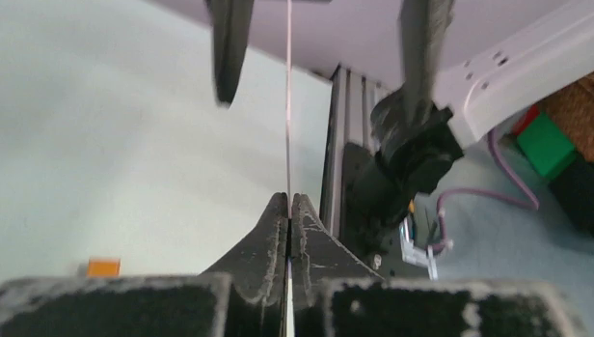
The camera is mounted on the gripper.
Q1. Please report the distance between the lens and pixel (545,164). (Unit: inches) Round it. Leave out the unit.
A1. 29

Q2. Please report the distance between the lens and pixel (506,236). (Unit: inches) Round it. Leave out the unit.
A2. 22

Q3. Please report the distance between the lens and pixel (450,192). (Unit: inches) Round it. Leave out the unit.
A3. 23

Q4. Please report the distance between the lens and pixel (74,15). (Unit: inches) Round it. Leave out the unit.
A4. 20

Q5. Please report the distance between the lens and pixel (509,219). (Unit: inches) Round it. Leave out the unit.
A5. 23

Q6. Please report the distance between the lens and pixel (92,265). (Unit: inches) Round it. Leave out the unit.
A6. 12

